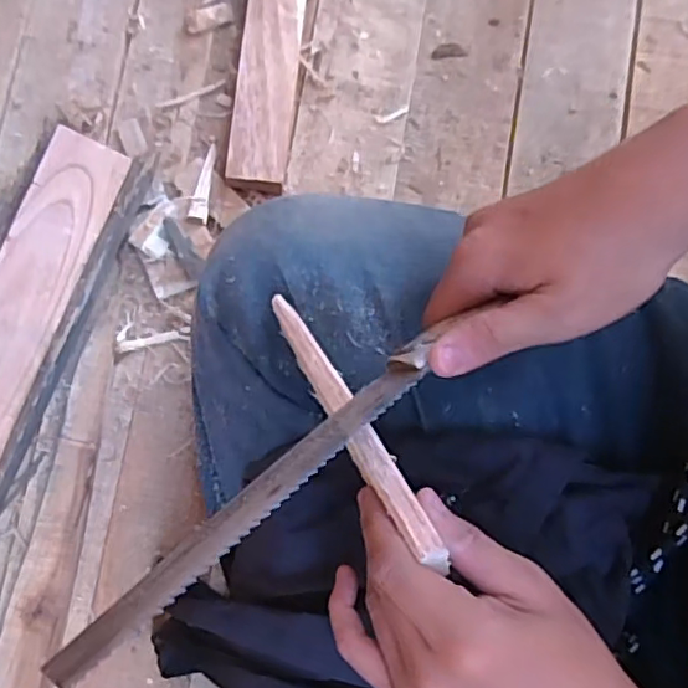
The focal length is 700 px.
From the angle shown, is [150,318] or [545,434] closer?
[545,434]

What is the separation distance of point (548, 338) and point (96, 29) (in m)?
0.533

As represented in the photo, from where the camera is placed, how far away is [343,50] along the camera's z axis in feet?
2.153

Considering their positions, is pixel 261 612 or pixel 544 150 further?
pixel 544 150

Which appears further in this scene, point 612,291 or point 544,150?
point 544,150

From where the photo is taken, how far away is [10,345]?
496 mm

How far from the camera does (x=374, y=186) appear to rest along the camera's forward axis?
2.028 feet

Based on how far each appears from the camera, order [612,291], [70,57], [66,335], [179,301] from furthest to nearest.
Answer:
[70,57] > [179,301] > [66,335] > [612,291]

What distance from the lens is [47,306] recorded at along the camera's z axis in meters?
0.510

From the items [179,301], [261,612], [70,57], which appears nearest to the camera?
[261,612]

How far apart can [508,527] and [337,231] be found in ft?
0.580

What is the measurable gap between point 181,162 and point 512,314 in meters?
0.404

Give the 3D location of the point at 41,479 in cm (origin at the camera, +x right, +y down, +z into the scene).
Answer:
(-24.1, 10.8, 53.1)

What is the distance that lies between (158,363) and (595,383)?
33.0 cm

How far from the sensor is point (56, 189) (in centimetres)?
53.0

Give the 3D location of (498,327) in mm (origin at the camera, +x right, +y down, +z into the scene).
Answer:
(62, -5, 300)

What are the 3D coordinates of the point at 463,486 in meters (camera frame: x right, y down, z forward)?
(0.061, 0.074, 0.365)

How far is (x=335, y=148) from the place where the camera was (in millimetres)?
625

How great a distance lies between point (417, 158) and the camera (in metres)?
0.633

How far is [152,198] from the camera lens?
0.595 m

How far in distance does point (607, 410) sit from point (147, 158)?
1.265ft

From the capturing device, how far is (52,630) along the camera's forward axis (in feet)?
1.572

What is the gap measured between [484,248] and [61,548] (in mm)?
379
